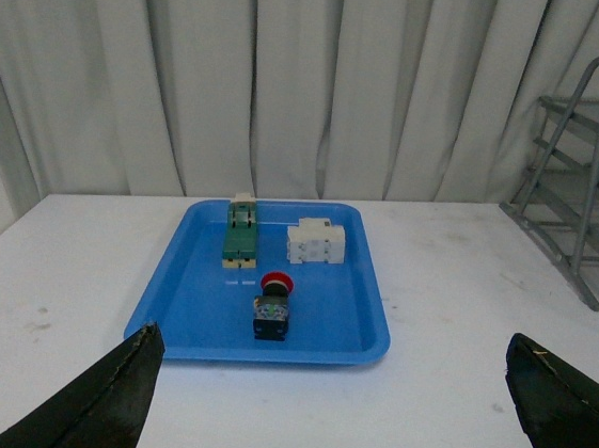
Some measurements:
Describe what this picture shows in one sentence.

A blue tray holding a few small green, white, red and black parts sits on a white table in front of a pale curtain, with dark gripper fingers at the lower corners and a metal rack on the right.

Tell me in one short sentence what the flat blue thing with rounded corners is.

It is a blue tray or mat.

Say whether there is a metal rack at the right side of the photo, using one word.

Yes

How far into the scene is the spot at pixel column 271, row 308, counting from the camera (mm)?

~457 mm

